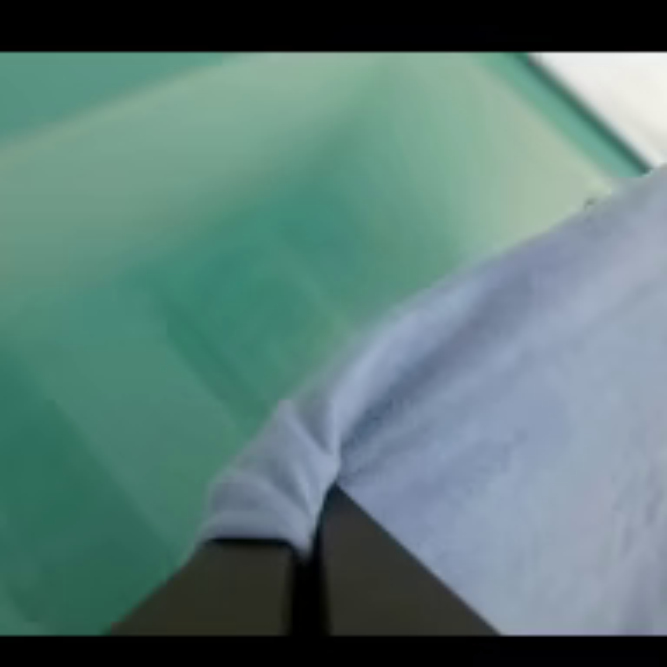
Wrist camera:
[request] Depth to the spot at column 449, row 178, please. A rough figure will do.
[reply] 895 mm
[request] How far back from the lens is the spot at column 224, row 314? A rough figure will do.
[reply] 705 mm
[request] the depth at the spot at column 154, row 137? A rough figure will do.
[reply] 785 mm
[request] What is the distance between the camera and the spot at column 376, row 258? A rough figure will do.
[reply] 799 mm
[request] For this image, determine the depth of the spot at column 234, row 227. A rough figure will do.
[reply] 760 mm
